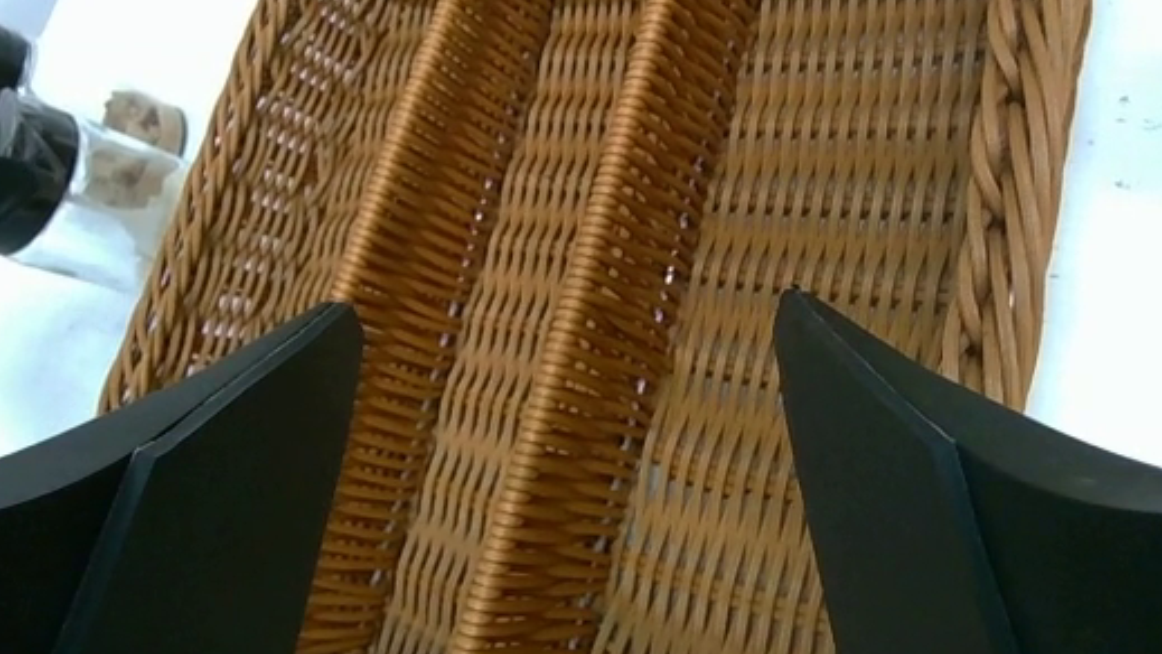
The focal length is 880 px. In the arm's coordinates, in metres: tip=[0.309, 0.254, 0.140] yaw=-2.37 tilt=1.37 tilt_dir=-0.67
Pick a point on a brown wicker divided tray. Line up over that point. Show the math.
Brown wicker divided tray: pixel (554, 126)
Spot straight below the gripper: (800, 432)
Gap right in the image ≈ -0.076 m
Gap up in the image ≈ 0.117 m
Image right, in the arm's axes = (cos(yaw), sin(yaw)) = (cos(-2.37), sin(-2.37)) = (-0.717, -0.697)
Image up, in the arm's axes = (-sin(yaw), cos(yaw)) = (0.697, -0.717)
Move = gap right × image right + gap up × image up = -0.076 × (-0.717, -0.697) + 0.117 × (0.697, -0.717) = (0.136, -0.031) m
Target = tip + move = (0.309, 0.254) + (0.136, -0.031) = (0.445, 0.223) m
Distance to move = √(0.136² + (-0.031)²) = 0.139 m
Lined up before the move (within 0.02 m)? 0.139 ≥ 0.02, so no
